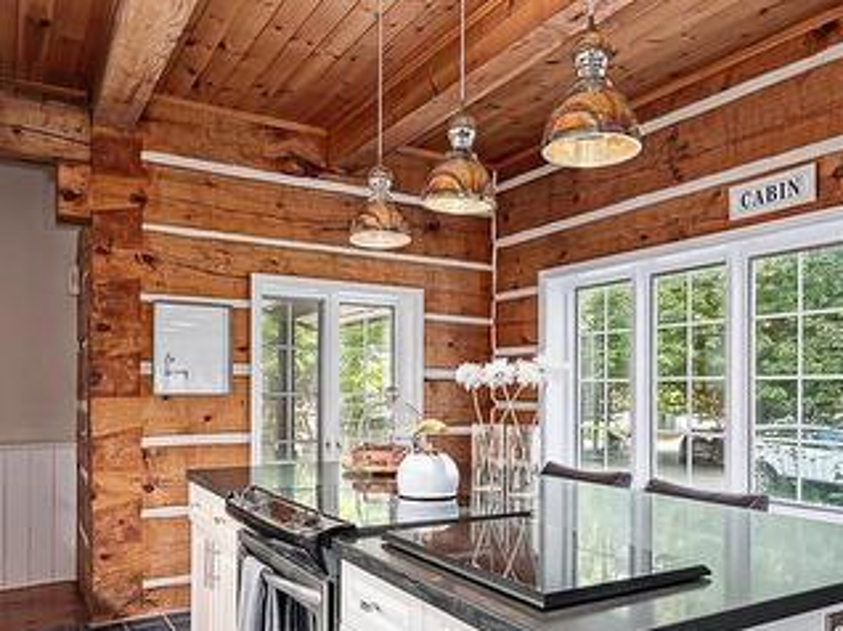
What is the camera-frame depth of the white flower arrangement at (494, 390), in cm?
235.9
